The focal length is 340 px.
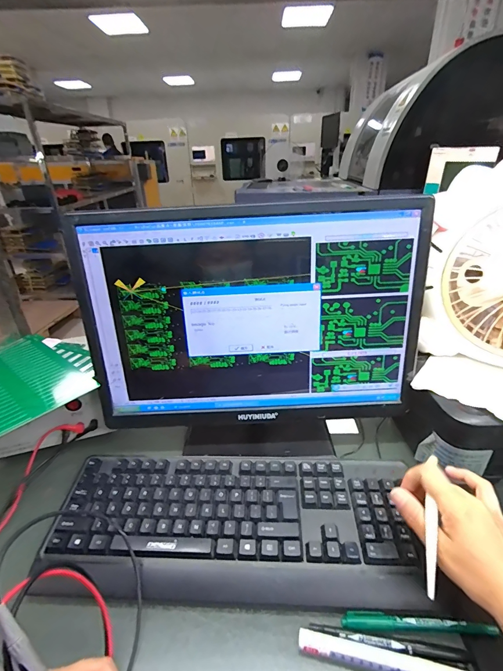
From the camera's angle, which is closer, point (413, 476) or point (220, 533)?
point (413, 476)

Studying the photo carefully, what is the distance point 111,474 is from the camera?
436 mm

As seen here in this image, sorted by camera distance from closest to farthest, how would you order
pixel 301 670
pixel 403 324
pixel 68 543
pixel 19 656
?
1. pixel 19 656
2. pixel 301 670
3. pixel 68 543
4. pixel 403 324

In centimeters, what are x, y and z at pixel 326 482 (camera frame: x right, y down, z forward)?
(9.3, 18.2, 41.7)

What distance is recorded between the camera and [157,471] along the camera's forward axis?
0.440 meters

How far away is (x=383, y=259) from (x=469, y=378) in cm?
20.6

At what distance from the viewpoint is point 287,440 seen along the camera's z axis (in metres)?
0.532

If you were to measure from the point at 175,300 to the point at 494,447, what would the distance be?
0.430m

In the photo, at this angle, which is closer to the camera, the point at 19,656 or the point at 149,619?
the point at 19,656

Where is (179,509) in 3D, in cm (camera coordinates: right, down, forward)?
(-8.5, 20.5, 39.6)

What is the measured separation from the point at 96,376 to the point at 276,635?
35.9 centimetres

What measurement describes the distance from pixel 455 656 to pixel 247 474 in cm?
25.3

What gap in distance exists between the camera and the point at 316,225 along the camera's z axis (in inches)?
15.66

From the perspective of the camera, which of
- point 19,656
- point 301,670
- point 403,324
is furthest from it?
point 403,324

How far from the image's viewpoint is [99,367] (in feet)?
1.497

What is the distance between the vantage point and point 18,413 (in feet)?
1.325

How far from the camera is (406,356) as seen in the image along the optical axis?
453 mm

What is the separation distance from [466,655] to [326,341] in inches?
12.81

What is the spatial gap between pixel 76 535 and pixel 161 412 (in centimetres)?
16.7

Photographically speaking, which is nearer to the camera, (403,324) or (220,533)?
(220,533)

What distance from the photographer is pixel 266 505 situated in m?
0.396

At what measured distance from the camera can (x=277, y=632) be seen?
32.1cm

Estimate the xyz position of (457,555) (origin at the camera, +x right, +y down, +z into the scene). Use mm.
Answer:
(175, 187, 286)
